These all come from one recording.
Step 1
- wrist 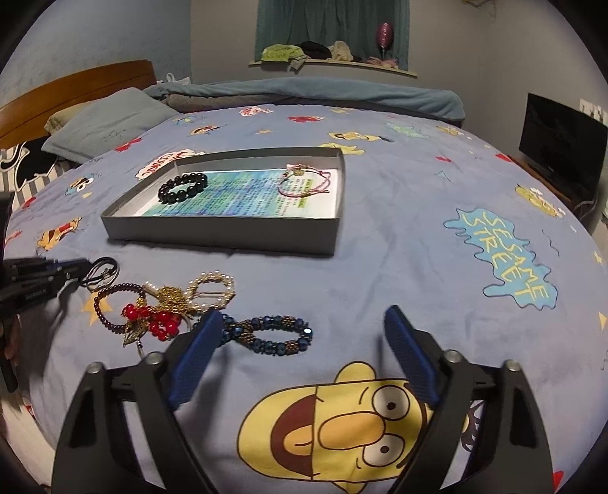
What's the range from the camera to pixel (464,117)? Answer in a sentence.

Along the camera's viewing axis, pixel (464,117) is 82.9 cm out.

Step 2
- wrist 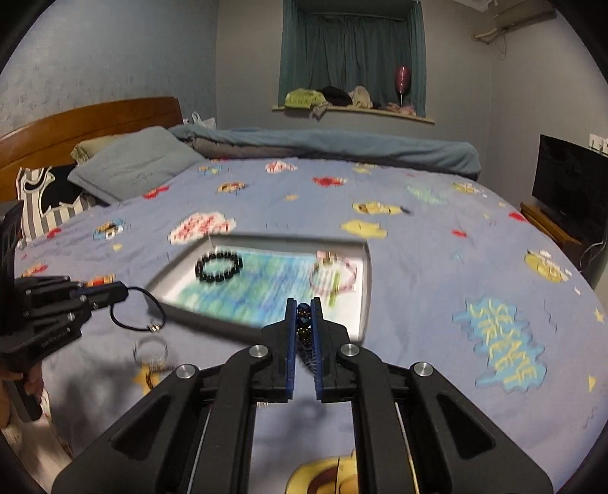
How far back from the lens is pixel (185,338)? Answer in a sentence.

From where the picture was taken, pixel (185,338) is about 24.5 cm away.

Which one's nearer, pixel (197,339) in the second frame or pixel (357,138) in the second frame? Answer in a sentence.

When pixel (197,339) in the second frame and pixel (357,138) in the second frame are compared by distance to the camera, the closer is pixel (197,339) in the second frame.

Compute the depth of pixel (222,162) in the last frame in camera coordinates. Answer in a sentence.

The picture puts pixel (222,162) in the last frame at a depth of 109.8 cm.

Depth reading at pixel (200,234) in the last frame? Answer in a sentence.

In camera coordinates, pixel (200,234) in the last frame has a depth of 47.8 cm.

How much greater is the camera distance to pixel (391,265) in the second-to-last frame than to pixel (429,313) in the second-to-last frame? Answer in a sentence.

Behind pixel (429,313) in the second-to-last frame, at a greater camera distance, sits pixel (391,265) in the second-to-last frame, by 4.0 cm.

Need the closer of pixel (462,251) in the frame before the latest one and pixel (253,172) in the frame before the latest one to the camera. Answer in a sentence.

Depth-wise, of pixel (462,251) in the frame before the latest one and pixel (253,172) in the frame before the latest one, the nearer is pixel (462,251) in the frame before the latest one.

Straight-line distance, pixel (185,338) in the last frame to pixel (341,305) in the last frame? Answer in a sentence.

The direct distance between pixel (185,338) in the last frame and pixel (341,305) in the last frame works out to 20.0 cm.

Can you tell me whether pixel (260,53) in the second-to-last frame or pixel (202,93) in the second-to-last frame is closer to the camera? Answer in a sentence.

Of pixel (260,53) in the second-to-last frame and pixel (202,93) in the second-to-last frame, nearest the camera position is pixel (202,93) in the second-to-last frame.

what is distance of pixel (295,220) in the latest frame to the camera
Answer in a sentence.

Pixel (295,220) in the latest frame is at a depth of 52.8 cm.

